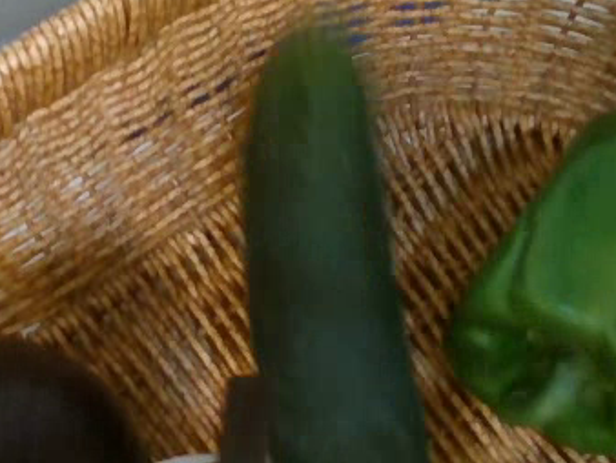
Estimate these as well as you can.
(1) Pixel (554, 152) and pixel (573, 152): which of them is farther from the lens?
Solution: pixel (554, 152)
(2) What distance is pixel (339, 321) from the camera at in millimeters? Just the number.
Solution: 278
(3) How far is pixel (520, 181) from me, looking through this camera in millimeters? Just the number.
Solution: 334
(4) How far is pixel (217, 20) from where the picture was taken in millimeters? Just the number.
Solution: 289
(5) please estimate depth for pixel (492, 62)
Give it in millimeters. Just the number.
Solution: 332
(6) If I'm looking through this camera, how far away is pixel (201, 372) in millimeters? Just the number.
Solution: 302
